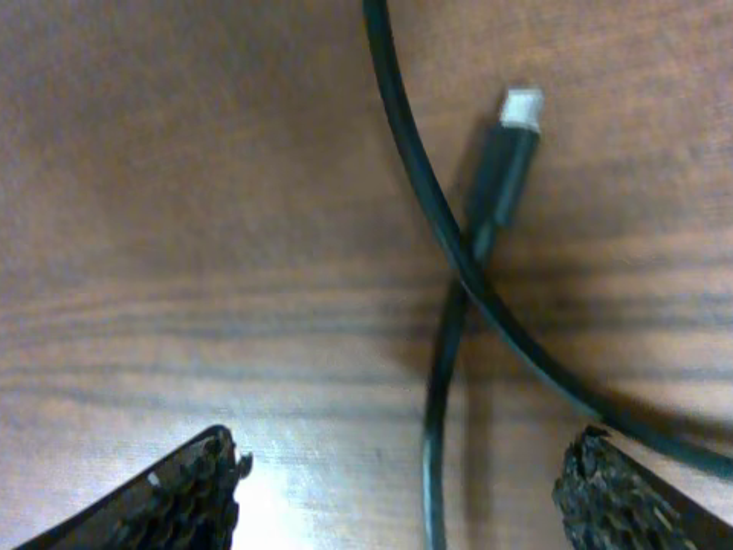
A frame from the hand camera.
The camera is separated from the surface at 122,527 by 6 centimeters.
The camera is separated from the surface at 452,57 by 10 centimeters.
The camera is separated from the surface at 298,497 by 13 centimeters.
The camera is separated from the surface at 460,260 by 10 centimeters.
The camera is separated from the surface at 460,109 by 10 centimeters.
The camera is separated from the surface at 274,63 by 12 centimeters.
